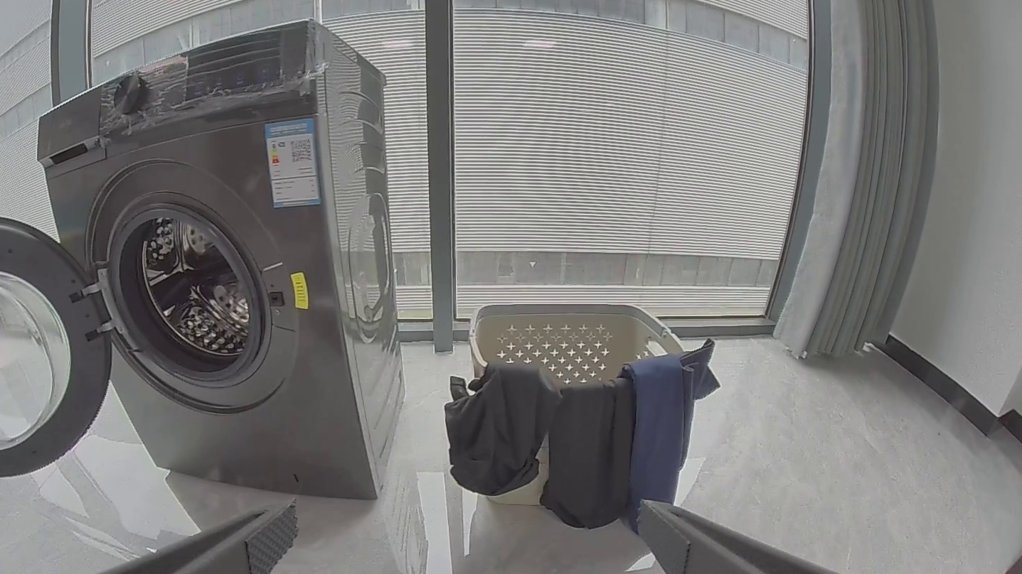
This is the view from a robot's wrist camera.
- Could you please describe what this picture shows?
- The picture shows a dark front-loading washing machine with its door open next to a light-coloured basket with dark garments draped over its edge, in front of large windows.
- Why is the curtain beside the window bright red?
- The curtain is not bright red; it is grey.
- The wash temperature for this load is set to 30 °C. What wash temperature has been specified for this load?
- 30 °C
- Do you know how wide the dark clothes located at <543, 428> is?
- 0.163 meters
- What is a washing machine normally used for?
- It is normally used for cleaning clothes and other fabrics with water and detergent.
